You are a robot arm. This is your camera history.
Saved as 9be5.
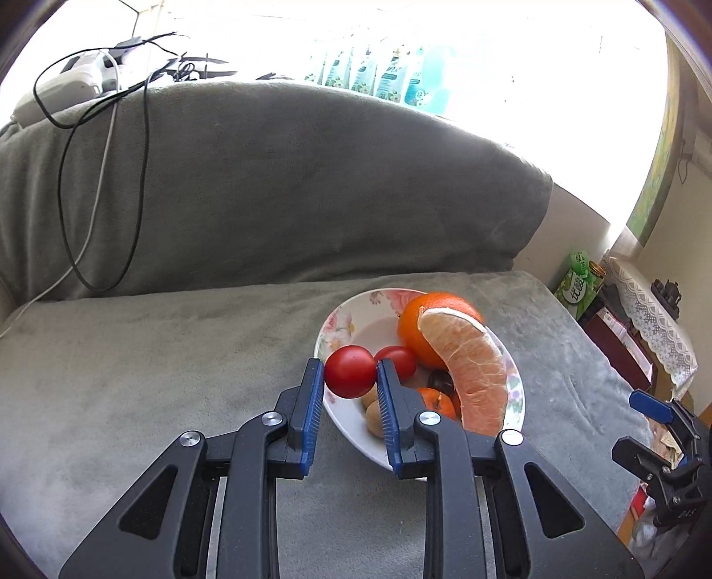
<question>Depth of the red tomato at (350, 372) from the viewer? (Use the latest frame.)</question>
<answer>114 millimetres</answer>
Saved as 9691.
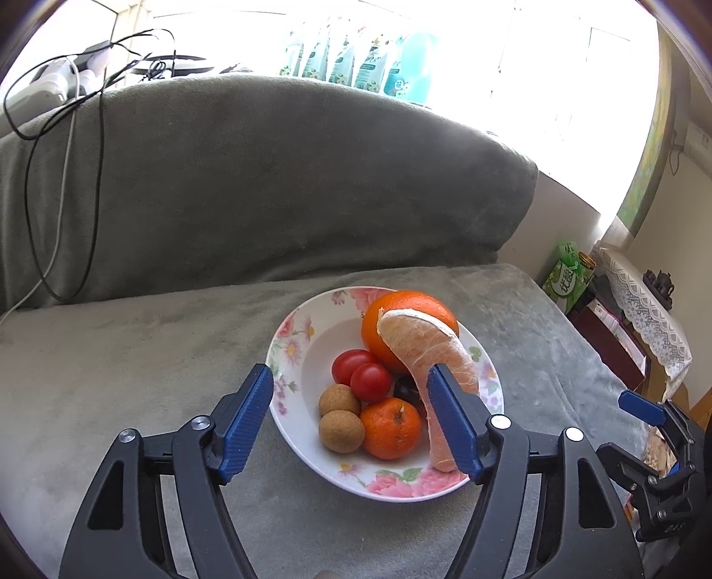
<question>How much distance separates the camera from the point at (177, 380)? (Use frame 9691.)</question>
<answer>166 millimetres</answer>
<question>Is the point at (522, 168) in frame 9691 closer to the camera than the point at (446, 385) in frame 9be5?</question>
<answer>no</answer>
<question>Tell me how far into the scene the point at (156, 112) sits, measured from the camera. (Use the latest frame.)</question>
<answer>134 millimetres</answer>
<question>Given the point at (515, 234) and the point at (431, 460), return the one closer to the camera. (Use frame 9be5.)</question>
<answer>the point at (431, 460)</answer>
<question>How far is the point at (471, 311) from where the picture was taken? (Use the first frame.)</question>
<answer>204 millimetres</answer>
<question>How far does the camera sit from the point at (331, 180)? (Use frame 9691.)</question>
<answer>249 millimetres</answer>
